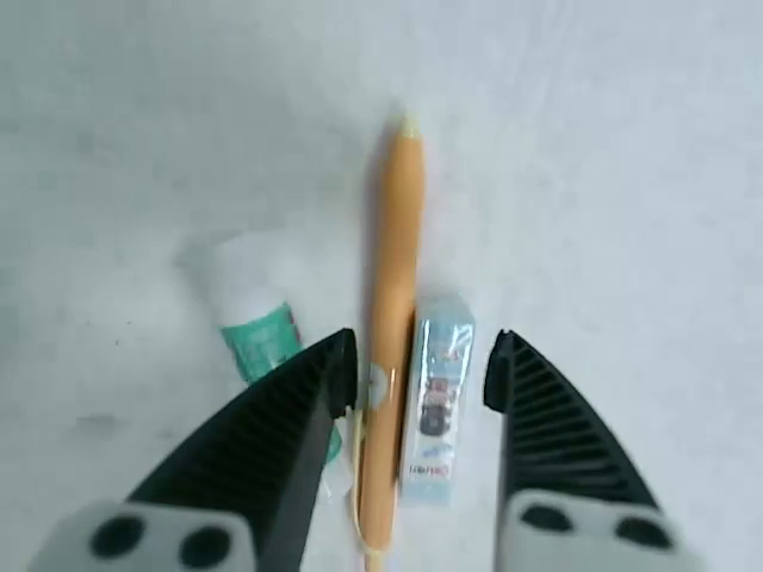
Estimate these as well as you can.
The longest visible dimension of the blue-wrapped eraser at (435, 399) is 6.2 cm.
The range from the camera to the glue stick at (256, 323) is 15.5 cm.
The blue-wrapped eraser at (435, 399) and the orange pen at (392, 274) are 3.7 cm apart.
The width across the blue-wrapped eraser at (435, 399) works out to 1.5 cm.
